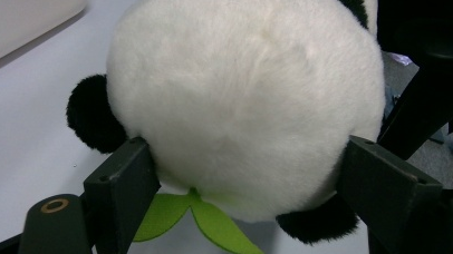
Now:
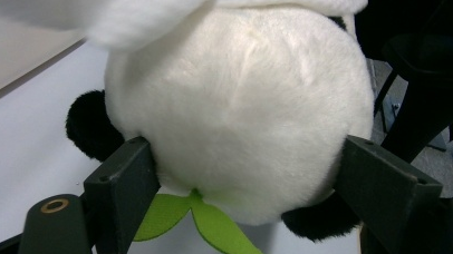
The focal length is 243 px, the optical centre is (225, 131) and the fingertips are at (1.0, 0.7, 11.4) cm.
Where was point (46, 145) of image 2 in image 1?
[45, 125]
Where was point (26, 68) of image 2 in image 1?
[30, 35]
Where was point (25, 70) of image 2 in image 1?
[28, 38]
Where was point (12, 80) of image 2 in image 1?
[16, 48]
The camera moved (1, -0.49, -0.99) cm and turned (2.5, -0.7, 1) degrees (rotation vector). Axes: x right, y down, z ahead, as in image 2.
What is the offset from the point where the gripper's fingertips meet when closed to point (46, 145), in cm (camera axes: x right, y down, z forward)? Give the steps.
Same point in image 1: (45, 125)
Lens distortion: small
With the camera's turn undone = (45, 125) rotated by (-2.5, 0.7, -1) degrees = (50, 139)
Disparity in y = 139 - 145 = -6 px, too small to triangulate
Depth by eye ~ 19.6 cm
Right of the camera ~ -14.6 cm
Down from the camera ~ 1.1 cm
Offset = (right, down, depth) - fingertips = (-14.6, 1.1, 19.6) - (1.0, 0.7, 11.4) = (-15.6, 0.4, 8.2) cm
Would the fingertips close on that exact spot? no
